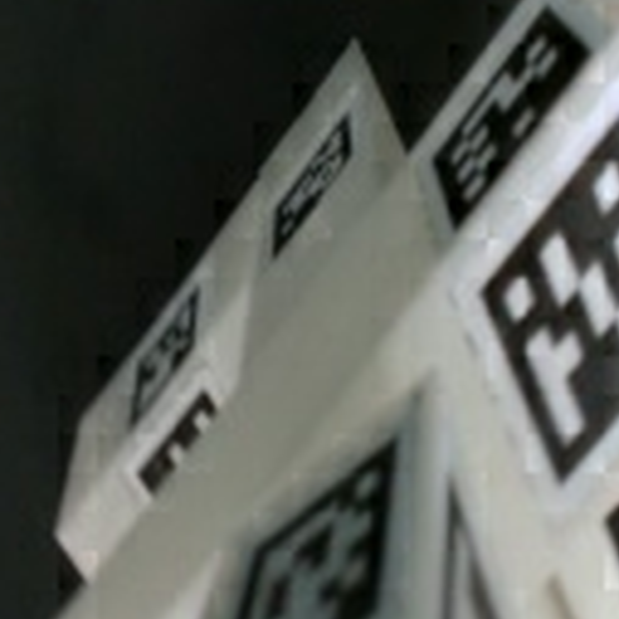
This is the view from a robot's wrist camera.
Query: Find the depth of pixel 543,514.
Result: 10.6 cm
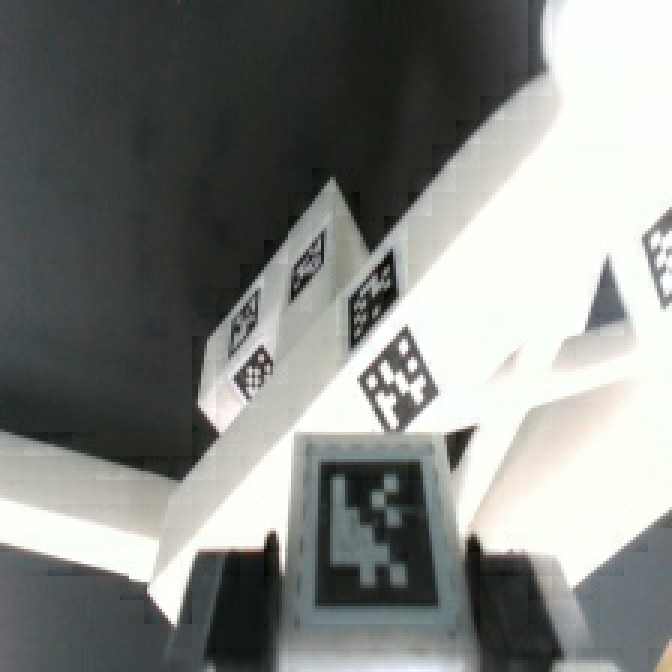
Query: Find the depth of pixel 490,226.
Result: 14.5 cm
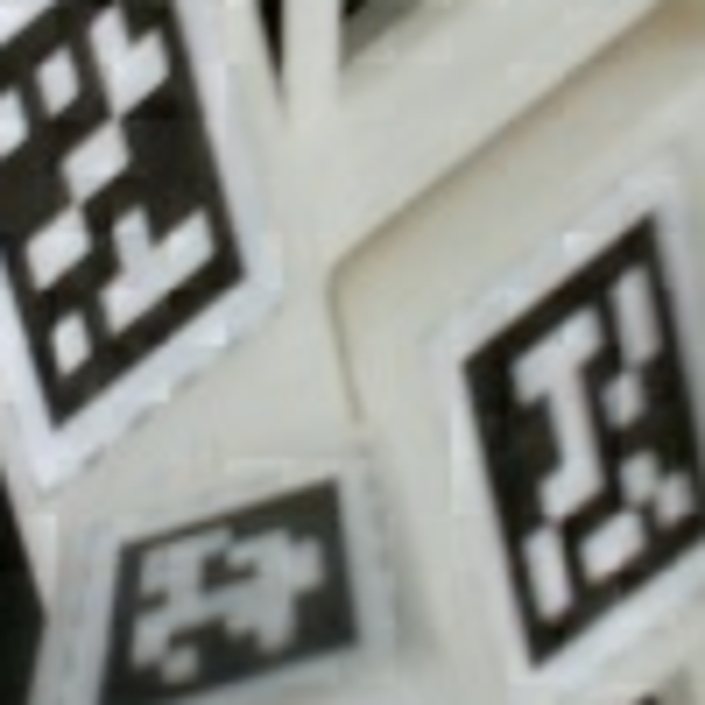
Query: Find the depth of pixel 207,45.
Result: 9.6 cm
